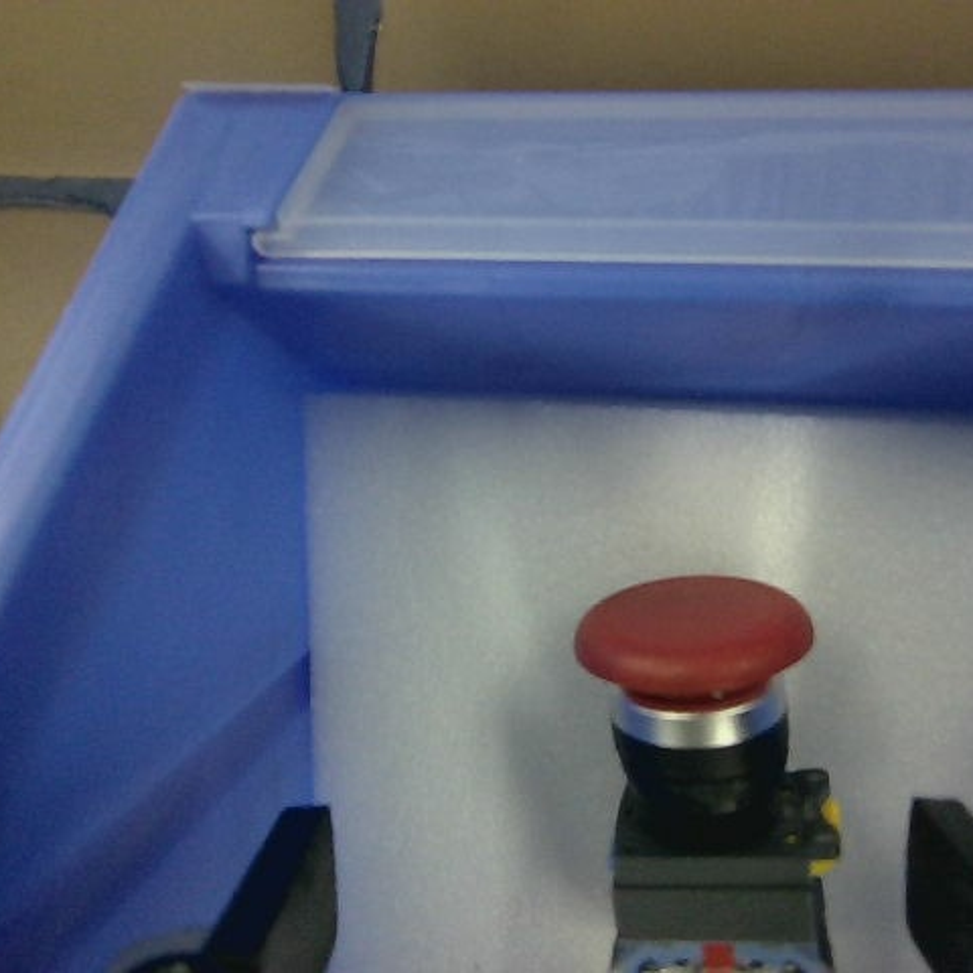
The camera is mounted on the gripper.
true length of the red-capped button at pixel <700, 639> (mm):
43
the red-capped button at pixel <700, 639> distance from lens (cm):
17
